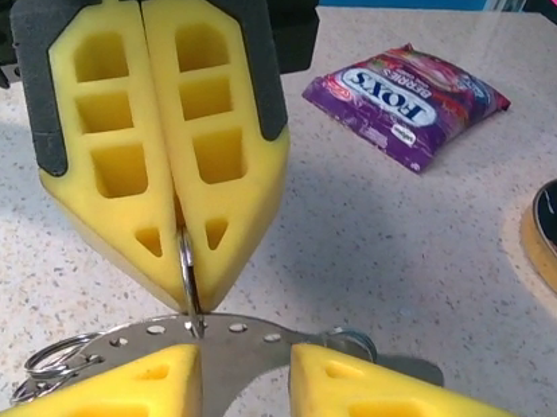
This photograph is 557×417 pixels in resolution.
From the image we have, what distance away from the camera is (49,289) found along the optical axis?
31.0cm

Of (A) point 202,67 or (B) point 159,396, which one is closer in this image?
(B) point 159,396

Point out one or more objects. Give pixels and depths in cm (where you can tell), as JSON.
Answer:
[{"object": "small silvery split ring", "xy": [189, 258]}, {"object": "flat silvery crescent plate", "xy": [250, 330], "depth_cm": 11.2}]

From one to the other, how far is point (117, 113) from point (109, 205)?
0.064ft

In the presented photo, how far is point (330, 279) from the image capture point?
35.3 centimetres

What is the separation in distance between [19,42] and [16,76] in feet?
0.187

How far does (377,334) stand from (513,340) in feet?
0.285

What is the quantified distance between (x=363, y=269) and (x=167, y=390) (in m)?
0.300

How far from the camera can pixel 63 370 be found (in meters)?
0.106

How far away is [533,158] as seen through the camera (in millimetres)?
492

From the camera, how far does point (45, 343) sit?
0.286 meters

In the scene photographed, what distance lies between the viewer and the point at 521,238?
0.408 metres

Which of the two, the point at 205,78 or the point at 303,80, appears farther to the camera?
the point at 303,80

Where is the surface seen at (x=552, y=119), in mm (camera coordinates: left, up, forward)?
(-277, 91, 548)

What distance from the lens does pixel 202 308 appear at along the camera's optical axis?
10.6cm

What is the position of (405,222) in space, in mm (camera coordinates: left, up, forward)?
(-94, -10, 404)

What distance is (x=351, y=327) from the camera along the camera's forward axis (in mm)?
328

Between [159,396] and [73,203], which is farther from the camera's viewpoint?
[73,203]
